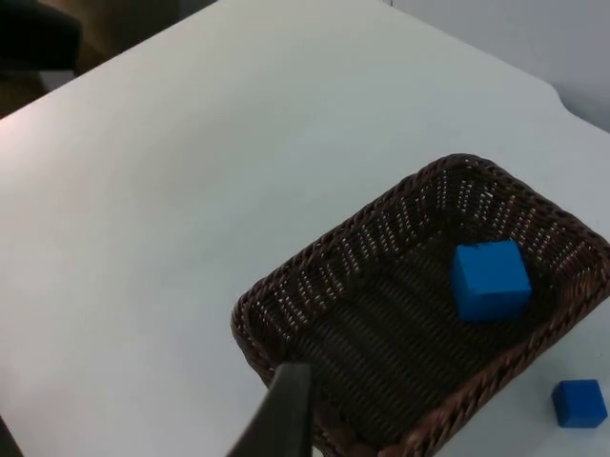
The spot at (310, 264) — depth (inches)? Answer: 20.0in.
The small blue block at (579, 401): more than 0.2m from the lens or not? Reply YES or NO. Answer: YES.
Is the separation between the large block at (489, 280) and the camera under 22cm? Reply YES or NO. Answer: NO.
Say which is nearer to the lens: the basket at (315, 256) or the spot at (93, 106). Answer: The basket at (315, 256).
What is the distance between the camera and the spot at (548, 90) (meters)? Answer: 0.710m.
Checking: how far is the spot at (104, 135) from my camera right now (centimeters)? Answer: 73.3cm.
